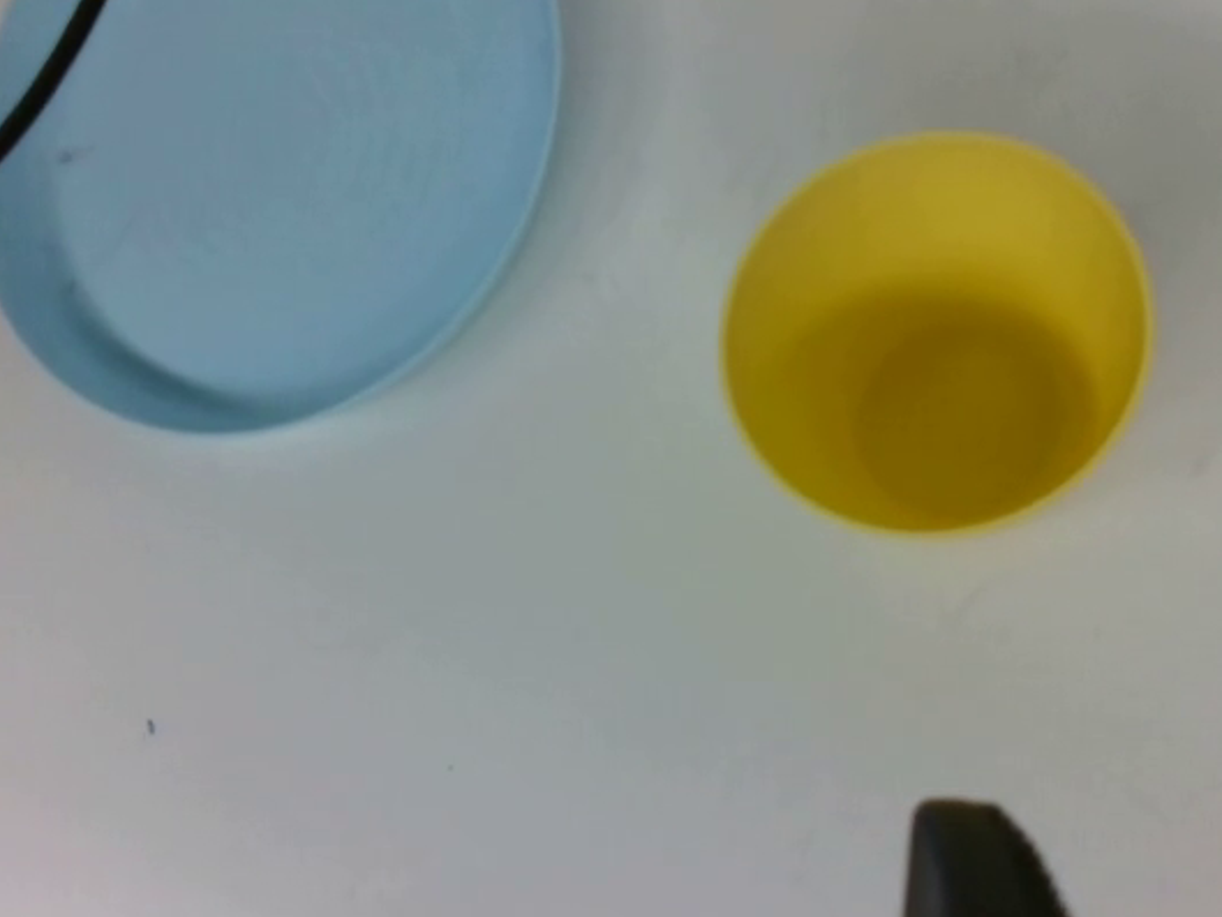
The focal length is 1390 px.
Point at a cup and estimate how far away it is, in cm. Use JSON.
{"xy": [936, 322], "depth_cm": 34.8}
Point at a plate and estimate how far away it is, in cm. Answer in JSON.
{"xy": [264, 160], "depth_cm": 41.9}
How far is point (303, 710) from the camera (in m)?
0.392
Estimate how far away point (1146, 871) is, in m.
0.323
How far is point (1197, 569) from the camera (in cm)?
33.0
